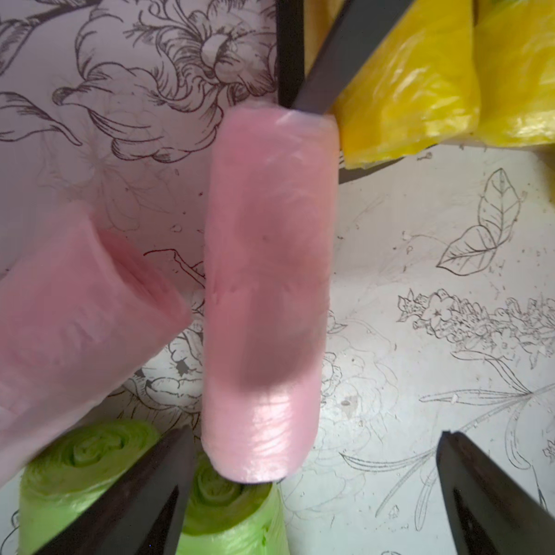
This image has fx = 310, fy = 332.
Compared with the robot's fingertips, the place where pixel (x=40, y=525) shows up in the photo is lower.
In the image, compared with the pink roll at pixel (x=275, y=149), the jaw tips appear lower.
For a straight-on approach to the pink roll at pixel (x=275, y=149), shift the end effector 15 millimetres left and 75 millimetres up.
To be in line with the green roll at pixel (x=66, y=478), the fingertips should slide 90 millimetres left.
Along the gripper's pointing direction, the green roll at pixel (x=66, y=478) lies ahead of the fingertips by 6 millimetres.
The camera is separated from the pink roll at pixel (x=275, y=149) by 110 millimetres.
